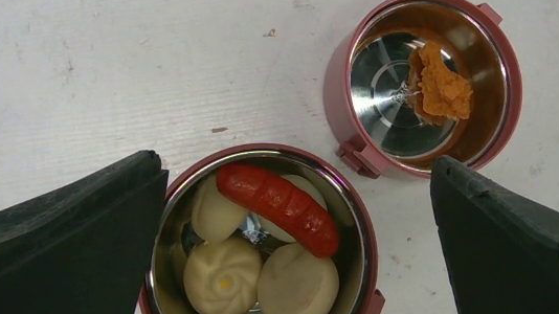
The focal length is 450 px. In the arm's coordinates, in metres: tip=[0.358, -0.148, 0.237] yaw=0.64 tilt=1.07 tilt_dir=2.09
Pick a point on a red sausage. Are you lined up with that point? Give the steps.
Red sausage: pixel (252, 187)
Spot straight below the gripper: (255, 174)
Offset right in the picture ~ -0.002 m
Offset up in the picture ~ -0.009 m
Picture right, in the arm's axes = (cos(yaw), sin(yaw)) = (cos(0.64), sin(0.64)) = (0.802, 0.597)
Picture up, in the arm's axes = (-sin(yaw), cos(yaw)) = (-0.597, 0.802)
Move = offset right * picture right + offset up * picture up = -0.002 * (0.802, 0.597) + (-0.009) * (-0.597, 0.802) = (0.004, -0.008) m
Target = tip + move = (0.358, -0.148) + (0.004, -0.008) = (0.362, -0.156) m
Length of the move = sqrt(0.004**2 + (-0.008)**2) = 0.009 m
Lined up (within 0.02 m)? 0.009 < 0.02, so yes
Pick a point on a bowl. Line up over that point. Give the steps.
Bowl: pixel (370, 54)
Spot straight below the gripper: (255, 174)
Offset right in the picture ~ 0.102 m
Offset up in the picture ~ 0.106 m
Picture right, in the arm's axes = (cos(yaw), sin(yaw)) = (cos(0.64), sin(0.64)) = (0.802, 0.597)
Picture up, in the arm's axes = (-sin(yaw), cos(yaw)) = (-0.597, 0.802)
Move = offset right * picture right + offset up * picture up = 0.102 * (0.802, 0.597) + 0.106 * (-0.597, 0.802) = (0.019, 0.146) m
Target = tip + move = (0.358, -0.148) + (0.019, 0.146) = (0.377, -0.002) m
Length of the move = sqrt(0.019**2 + 0.146**2) = 0.147 m
Lined up already (within 0.02 m)? 0.147 >= 0.02, so no
